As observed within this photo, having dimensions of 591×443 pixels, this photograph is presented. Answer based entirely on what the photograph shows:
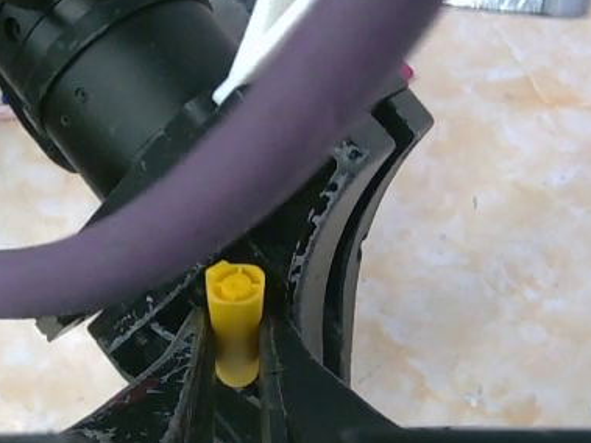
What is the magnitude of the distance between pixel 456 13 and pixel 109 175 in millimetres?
367

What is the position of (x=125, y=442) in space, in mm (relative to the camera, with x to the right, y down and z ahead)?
(-19, 25, 68)

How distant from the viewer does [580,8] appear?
0.097 metres

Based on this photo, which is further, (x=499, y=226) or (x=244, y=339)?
(x=499, y=226)

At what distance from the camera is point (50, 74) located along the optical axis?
14.6cm

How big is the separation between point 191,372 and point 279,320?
33mm

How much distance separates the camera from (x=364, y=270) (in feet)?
1.224

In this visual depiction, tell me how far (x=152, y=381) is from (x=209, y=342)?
2.0 centimetres

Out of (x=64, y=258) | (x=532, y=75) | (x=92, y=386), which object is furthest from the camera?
(x=532, y=75)

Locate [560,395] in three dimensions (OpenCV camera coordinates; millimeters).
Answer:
(142, 94, 334)

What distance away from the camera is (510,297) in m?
0.358

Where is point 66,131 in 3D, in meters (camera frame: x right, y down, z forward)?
(-0.058, -0.023, 0.151)

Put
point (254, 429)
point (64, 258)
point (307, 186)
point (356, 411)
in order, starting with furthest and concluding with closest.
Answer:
1. point (254, 429)
2. point (307, 186)
3. point (356, 411)
4. point (64, 258)

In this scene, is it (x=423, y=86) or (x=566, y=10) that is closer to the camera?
(x=566, y=10)

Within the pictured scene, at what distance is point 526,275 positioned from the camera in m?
0.363

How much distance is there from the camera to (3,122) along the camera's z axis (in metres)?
0.448

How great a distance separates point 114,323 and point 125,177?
0.047m

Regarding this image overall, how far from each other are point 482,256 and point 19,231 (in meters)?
0.303

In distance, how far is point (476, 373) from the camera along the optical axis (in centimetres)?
34.2

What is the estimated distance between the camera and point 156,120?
0.141 m

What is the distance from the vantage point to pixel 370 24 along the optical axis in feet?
0.136

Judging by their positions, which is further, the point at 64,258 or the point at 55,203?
the point at 55,203

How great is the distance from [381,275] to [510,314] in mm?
76
